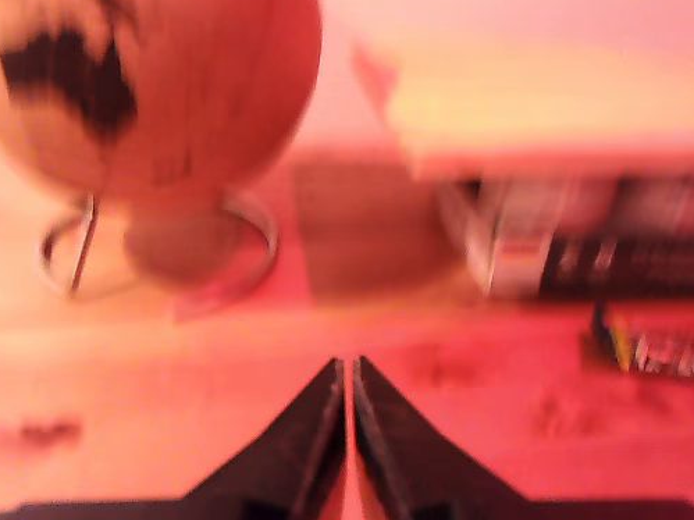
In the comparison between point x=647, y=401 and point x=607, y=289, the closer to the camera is point x=647, y=401.
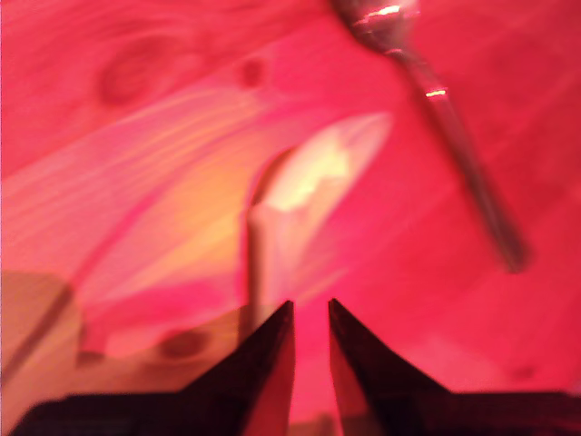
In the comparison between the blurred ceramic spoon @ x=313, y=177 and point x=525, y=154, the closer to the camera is the blurred ceramic spoon @ x=313, y=177.
